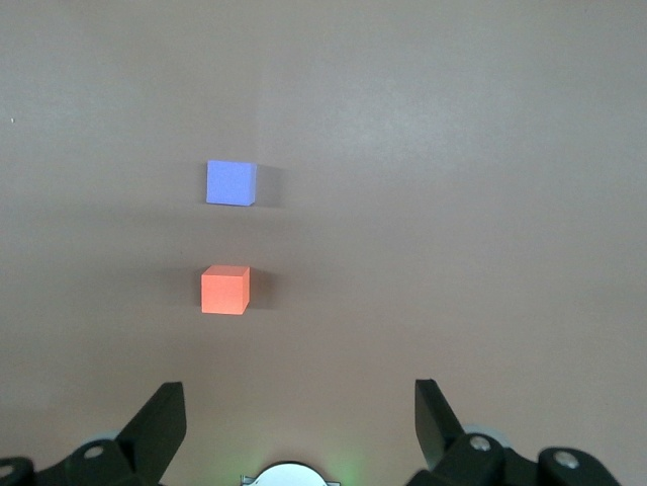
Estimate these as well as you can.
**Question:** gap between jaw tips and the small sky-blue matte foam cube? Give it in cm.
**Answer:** ~43.1 centimetres.

